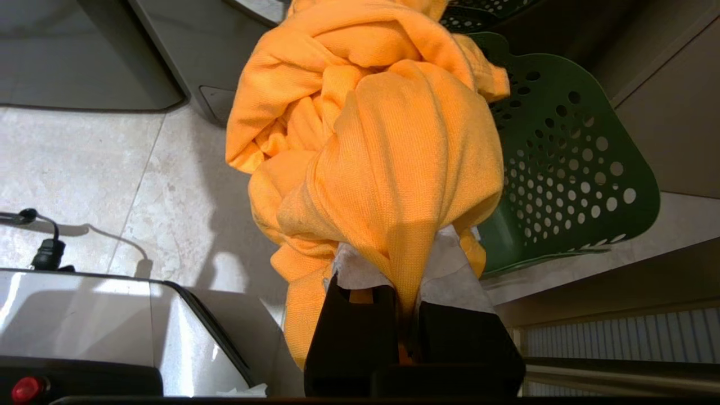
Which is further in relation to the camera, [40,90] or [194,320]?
[40,90]

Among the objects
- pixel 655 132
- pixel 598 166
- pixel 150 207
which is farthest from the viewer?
pixel 150 207

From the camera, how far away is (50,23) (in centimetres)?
56.2

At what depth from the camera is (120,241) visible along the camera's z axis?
26.59 inches

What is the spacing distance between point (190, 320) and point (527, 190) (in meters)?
0.564

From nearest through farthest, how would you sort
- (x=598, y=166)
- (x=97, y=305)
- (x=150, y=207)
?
(x=97, y=305), (x=598, y=166), (x=150, y=207)

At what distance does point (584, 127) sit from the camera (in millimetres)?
514

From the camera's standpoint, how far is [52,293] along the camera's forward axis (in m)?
0.413

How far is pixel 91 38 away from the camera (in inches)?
23.19

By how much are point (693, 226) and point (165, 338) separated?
98.8 cm

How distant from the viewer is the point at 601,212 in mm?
502

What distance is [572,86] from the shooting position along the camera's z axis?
50.9cm

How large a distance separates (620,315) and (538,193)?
31.6 cm

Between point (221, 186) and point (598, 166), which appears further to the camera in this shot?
point (221, 186)

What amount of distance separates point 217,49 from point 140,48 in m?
0.192

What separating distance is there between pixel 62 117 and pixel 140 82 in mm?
234

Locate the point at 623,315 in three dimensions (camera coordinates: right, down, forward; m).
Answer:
(0.240, 0.105, 0.336)

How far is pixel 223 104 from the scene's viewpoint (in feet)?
2.227

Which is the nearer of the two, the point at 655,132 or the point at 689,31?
the point at 689,31

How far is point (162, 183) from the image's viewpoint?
2.369 feet

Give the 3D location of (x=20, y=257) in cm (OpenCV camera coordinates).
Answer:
(-61.5, 10.1, 65.5)

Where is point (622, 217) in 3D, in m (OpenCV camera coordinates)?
(0.329, 0.020, 0.463)

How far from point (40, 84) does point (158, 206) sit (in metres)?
0.319
